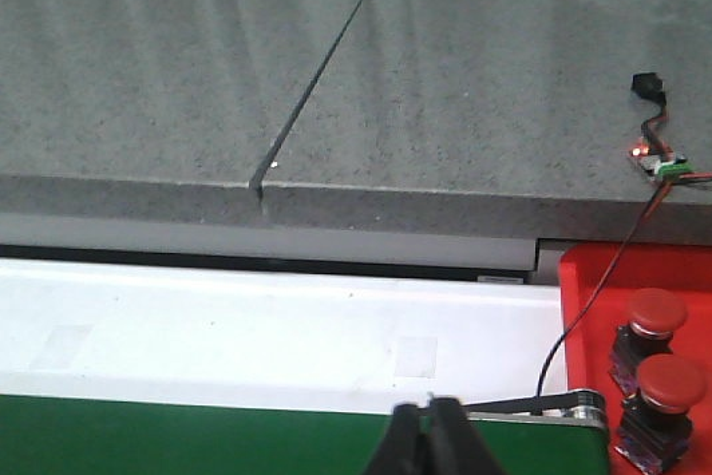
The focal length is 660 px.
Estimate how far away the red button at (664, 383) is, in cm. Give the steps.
Actual size ≈ 3.6 cm
Endpoints: (639, 383), (704, 383)
Size in pixels = 704 - 639 = 65 px
Depth = focal length × actual size / size in pixels = 660 × 3.6 / 65 = 36.6 cm
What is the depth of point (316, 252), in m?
0.570
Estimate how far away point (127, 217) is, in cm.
54.2
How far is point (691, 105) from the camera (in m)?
0.588
